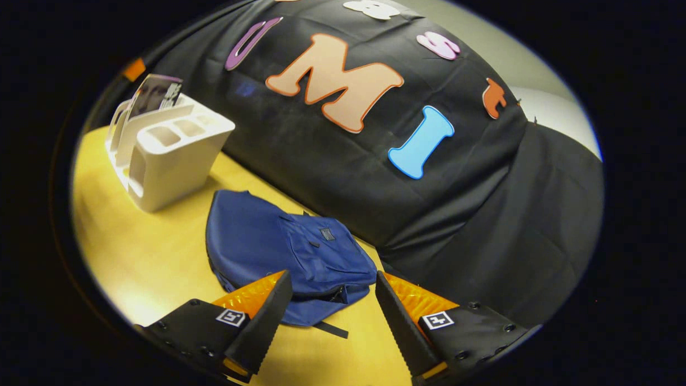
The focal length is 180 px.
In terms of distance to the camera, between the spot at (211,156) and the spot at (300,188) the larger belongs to the spot at (300,188).
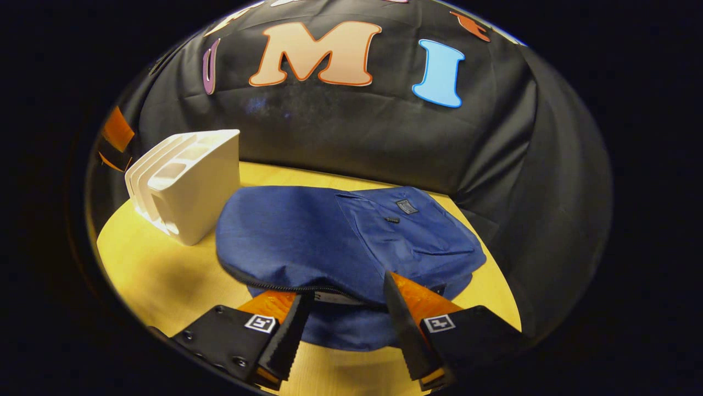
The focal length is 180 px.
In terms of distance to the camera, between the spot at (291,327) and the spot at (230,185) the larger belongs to the spot at (230,185).
